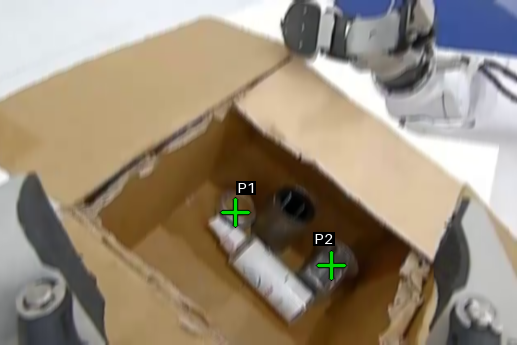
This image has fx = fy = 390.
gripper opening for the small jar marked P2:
0.045 metres.
